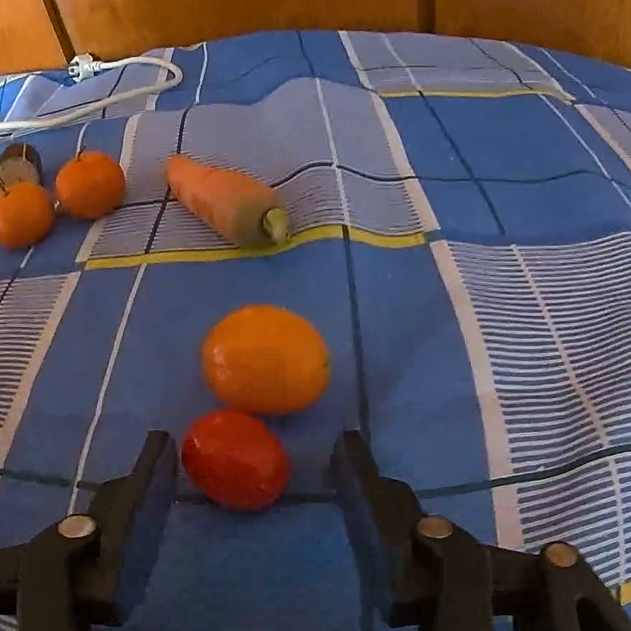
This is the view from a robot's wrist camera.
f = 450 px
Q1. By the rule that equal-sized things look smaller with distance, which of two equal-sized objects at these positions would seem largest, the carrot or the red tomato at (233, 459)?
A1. The red tomato.

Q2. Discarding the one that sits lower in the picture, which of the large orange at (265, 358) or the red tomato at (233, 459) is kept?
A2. The large orange.

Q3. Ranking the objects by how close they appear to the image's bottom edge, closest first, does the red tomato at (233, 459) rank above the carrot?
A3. Yes.

